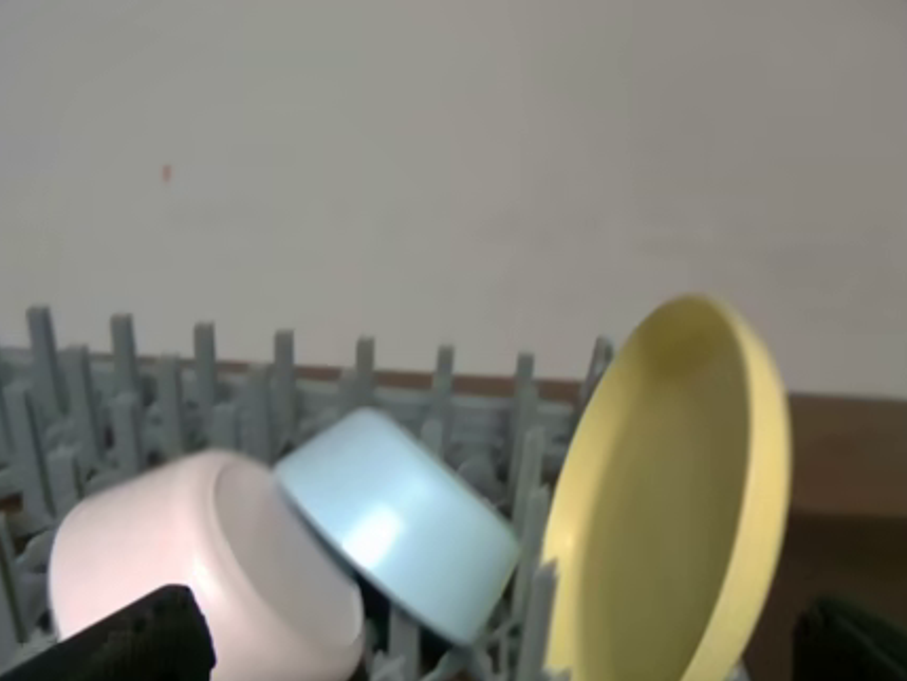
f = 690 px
How far left or right of the fingertips is the plate seen at (669, 527)?
Close to 7.1 cm to the right.

Approach-axis distance from fingertips to the plate seen at (669, 527), please.
The plate seen at (669, 527): 16.3 cm.

